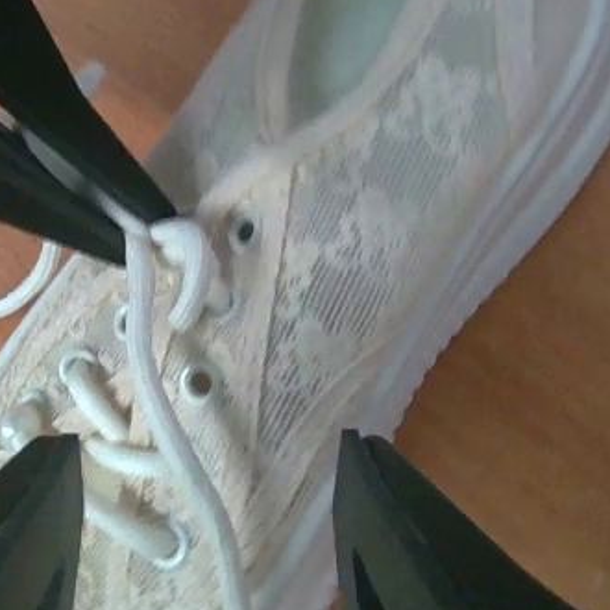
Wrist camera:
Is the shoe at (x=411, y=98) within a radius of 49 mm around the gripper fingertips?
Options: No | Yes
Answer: No
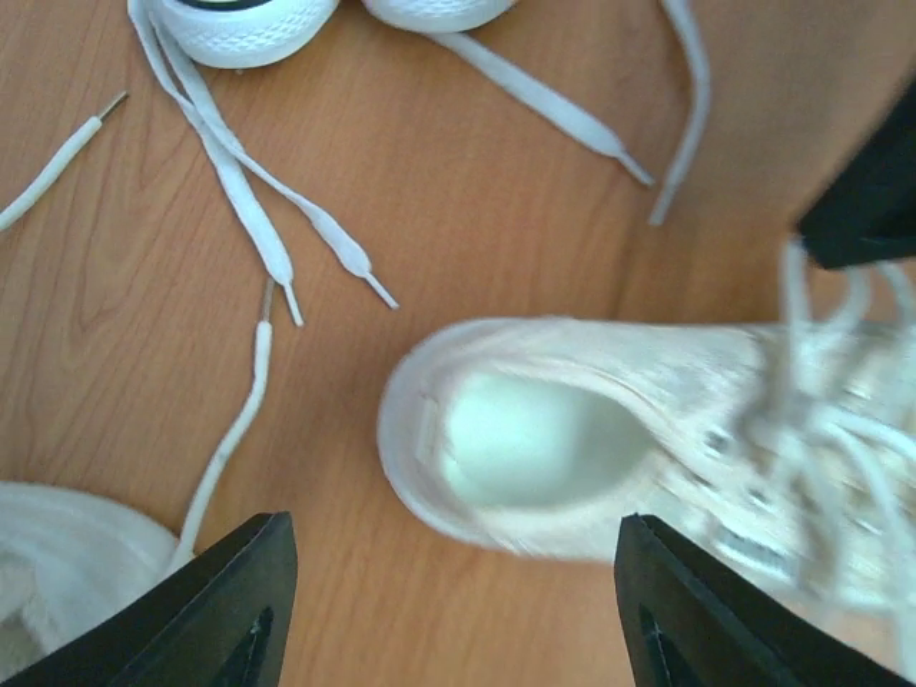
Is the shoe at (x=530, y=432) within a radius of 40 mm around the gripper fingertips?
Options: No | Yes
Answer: No
